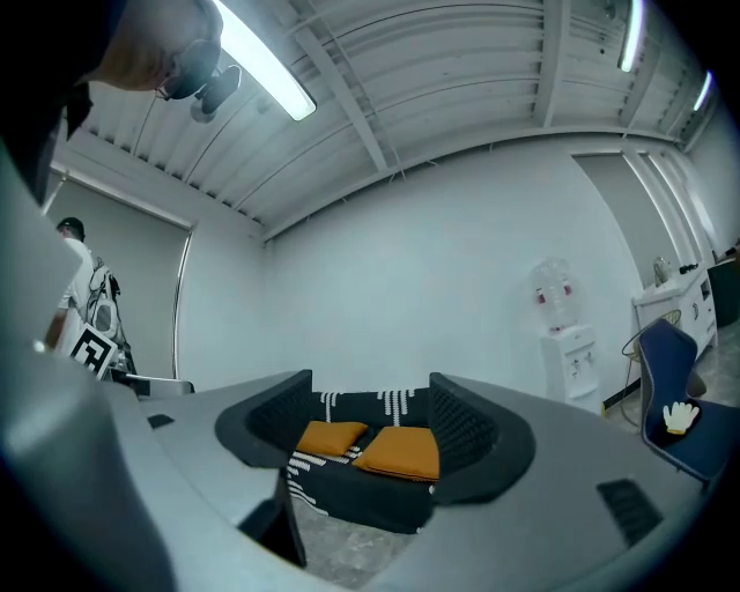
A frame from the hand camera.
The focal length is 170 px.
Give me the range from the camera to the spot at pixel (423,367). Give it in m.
1.269 m from the camera.
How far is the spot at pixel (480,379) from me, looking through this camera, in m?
Estimated at 1.083 m.
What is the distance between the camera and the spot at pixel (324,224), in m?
It's 2.050 m away.
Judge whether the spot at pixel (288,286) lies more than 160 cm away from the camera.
Yep
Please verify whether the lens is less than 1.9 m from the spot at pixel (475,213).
Yep
